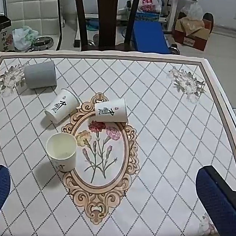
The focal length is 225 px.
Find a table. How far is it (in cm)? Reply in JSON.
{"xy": [177, 183], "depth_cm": 53.9}
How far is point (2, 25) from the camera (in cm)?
117.8
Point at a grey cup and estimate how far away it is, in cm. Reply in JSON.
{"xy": [41, 75], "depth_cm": 70.9}
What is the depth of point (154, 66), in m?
0.865
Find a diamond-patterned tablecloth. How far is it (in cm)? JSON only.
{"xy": [177, 118], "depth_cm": 68.9}
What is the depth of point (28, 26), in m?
1.532
